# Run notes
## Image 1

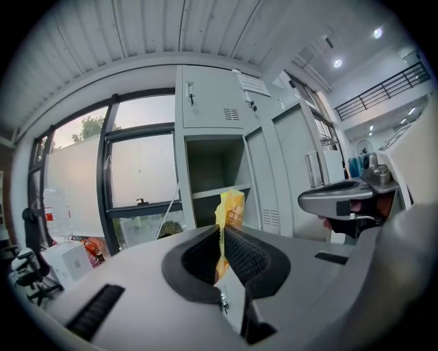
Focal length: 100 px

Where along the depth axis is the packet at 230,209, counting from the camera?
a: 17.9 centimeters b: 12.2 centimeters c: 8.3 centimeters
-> b
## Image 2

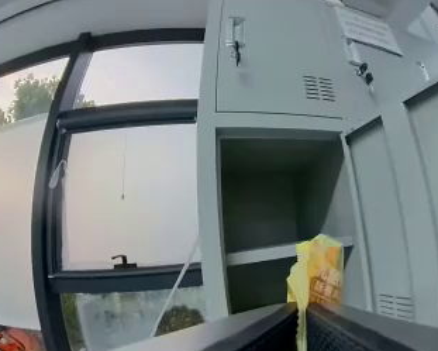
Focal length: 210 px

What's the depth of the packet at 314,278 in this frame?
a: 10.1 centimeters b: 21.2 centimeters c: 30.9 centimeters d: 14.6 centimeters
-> a
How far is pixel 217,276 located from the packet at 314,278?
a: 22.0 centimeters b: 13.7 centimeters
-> a
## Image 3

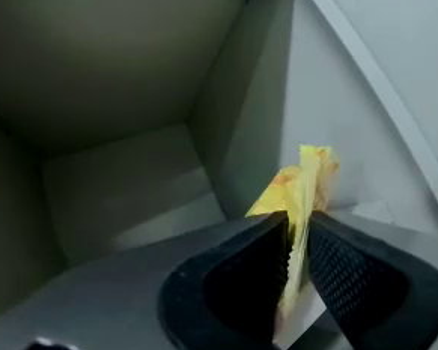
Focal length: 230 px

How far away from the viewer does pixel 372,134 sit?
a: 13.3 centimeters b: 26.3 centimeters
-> a
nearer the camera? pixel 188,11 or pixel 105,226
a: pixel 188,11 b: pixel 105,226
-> a
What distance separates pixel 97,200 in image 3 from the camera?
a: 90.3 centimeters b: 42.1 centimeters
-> b
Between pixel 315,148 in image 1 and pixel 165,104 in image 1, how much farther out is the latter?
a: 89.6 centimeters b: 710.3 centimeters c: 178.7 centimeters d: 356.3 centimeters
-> a
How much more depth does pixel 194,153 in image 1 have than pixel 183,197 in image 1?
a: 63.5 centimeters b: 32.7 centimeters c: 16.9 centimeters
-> b
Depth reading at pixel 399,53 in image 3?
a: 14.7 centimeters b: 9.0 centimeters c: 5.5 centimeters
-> b
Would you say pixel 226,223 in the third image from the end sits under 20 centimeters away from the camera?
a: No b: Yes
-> b
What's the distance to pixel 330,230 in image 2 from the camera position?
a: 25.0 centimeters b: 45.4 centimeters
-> b
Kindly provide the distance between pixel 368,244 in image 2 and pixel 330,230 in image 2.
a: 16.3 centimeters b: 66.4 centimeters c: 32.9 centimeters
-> a
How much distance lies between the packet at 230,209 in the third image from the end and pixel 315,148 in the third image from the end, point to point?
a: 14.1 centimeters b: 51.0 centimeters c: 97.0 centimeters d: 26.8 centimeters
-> d
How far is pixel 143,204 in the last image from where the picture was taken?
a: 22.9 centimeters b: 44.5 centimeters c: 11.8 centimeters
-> b
